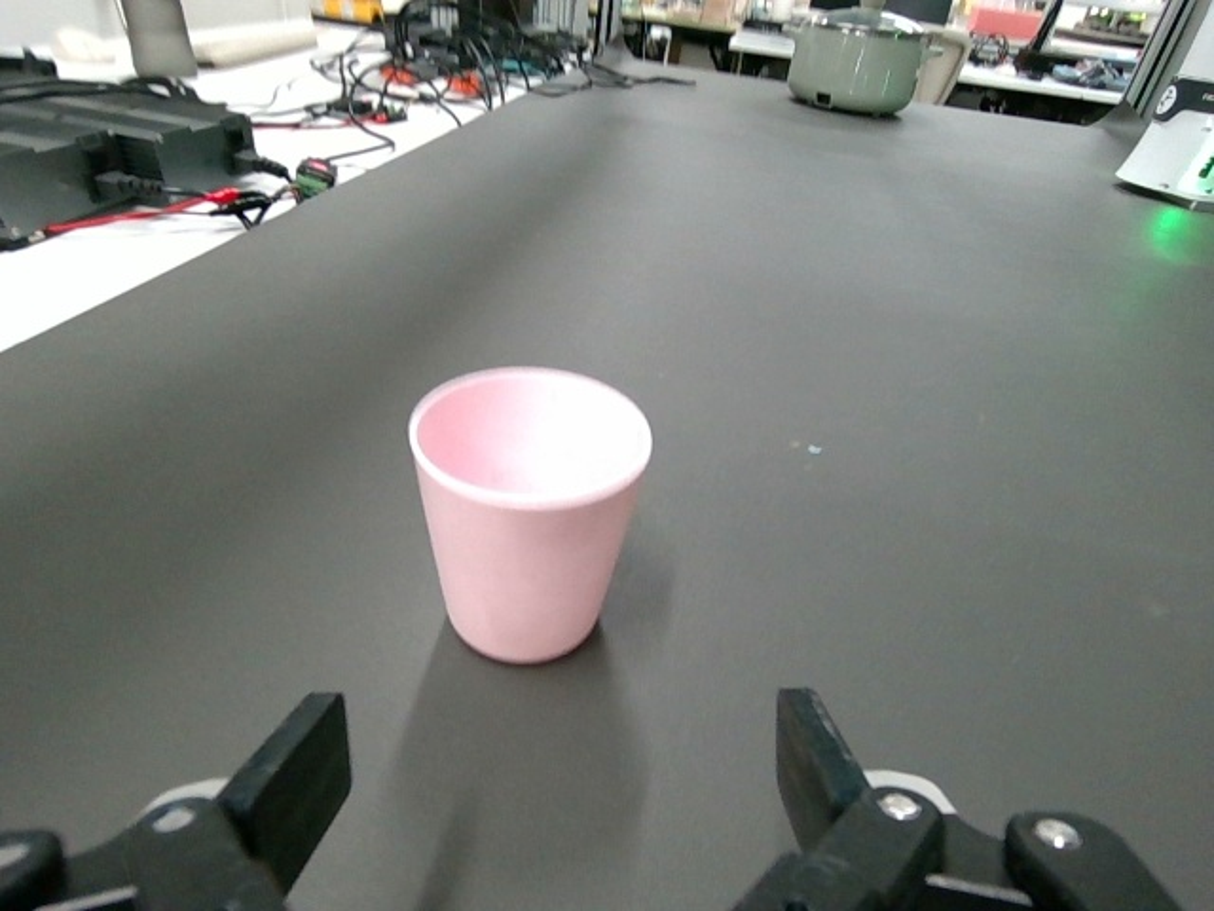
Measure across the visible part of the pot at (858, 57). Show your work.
Real size ≈ 23.0 cm
Endpoints: (794, 48), (918, 70)
Size in pixels = √((918 − 794)² + (70 − 48)²) = 126 px
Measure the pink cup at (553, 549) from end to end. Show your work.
Real size ≈ 10.1 cm
Endpoints: (515, 368), (574, 648)
Size in pixels = √((574 − 515)² + (648 − 368)²) = 286 px
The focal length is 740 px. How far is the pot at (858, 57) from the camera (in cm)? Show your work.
Depth = focal length × real size ÷ size in pixels = 740 × 23.0 ÷ 126 = 135.1 cm
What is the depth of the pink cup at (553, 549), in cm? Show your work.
Depth = focal length × real size ÷ size in pixels = 740 × 10.1 ÷ 286 = 26.1 cm
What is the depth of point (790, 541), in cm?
33.0
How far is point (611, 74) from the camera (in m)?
1.42
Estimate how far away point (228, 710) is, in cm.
23.1
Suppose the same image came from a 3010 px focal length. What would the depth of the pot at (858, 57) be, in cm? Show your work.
Depth = focal length × real size ÷ size in pixels = 3010 × 23.0 ÷ 126 = 549.4 cm
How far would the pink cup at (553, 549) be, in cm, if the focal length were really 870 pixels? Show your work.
Depth = focal length × real size ÷ size in pixels = 870 × 10.1 ÷ 286 = 30.7 cm
